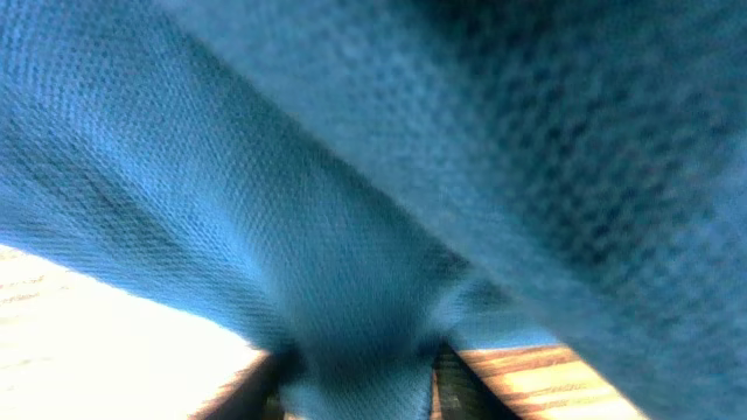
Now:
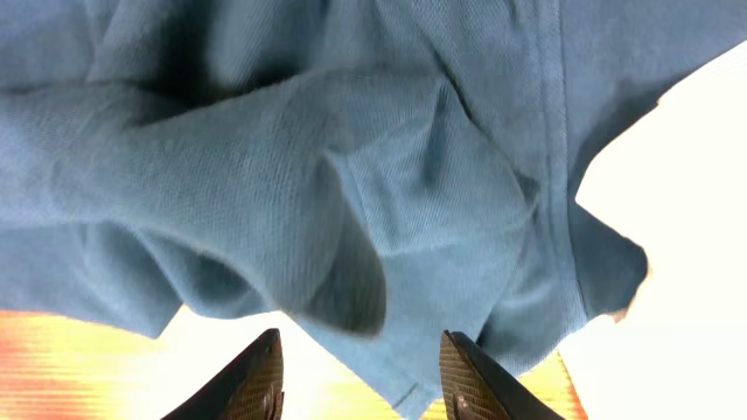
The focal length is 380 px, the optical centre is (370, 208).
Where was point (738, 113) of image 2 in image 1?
out of view
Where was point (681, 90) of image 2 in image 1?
out of view
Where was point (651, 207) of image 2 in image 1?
out of view
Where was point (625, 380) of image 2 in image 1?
out of view
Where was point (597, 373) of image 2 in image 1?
out of view
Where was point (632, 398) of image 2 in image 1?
out of view
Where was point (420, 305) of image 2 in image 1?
out of view
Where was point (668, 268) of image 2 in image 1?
out of view
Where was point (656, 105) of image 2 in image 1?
out of view
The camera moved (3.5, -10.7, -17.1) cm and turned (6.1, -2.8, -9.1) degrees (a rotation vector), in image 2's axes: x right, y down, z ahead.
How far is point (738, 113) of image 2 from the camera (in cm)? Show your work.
In image 1: out of view, so can't triangulate
Estimated depth ≈ 13.9 cm
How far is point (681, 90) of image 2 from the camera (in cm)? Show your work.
In image 1: out of view, so can't triangulate
Estimated depth ≈ 13.8 cm
